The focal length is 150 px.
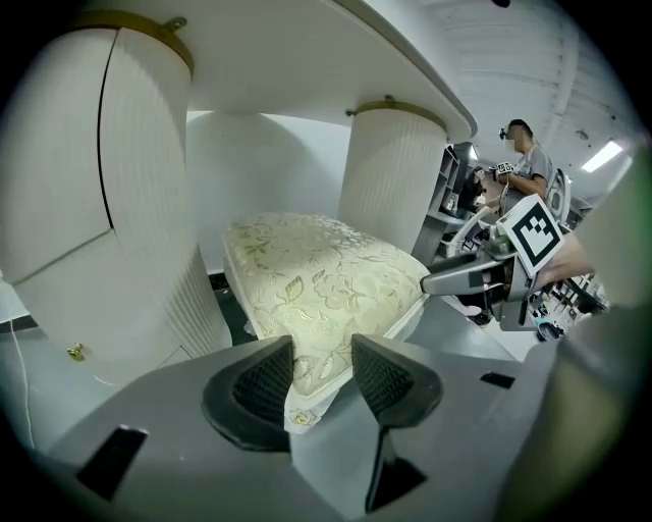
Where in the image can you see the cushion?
(326, 275)

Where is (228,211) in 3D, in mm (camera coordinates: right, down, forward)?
(-388, -210, 551)

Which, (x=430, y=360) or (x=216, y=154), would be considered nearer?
(x=430, y=360)

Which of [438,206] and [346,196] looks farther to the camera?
[438,206]

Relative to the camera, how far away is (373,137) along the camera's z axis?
30.3 centimetres

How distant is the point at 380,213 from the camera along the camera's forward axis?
0.382 meters

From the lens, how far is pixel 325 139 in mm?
580

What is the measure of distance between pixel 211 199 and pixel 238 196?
0.109 m

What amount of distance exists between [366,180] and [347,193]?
0.245ft

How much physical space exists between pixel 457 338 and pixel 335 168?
3.522 ft

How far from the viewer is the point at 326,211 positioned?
79.3cm

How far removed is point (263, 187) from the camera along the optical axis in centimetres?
57.4

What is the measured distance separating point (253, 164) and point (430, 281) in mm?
669

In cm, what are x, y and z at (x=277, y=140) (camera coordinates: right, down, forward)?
(-18.2, -48.5, 49.7)

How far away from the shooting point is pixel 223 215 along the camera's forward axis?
21.60 inches

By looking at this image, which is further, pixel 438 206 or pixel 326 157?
pixel 438 206

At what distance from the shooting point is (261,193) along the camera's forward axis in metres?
0.583

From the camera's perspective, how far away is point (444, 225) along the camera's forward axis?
0.784 metres
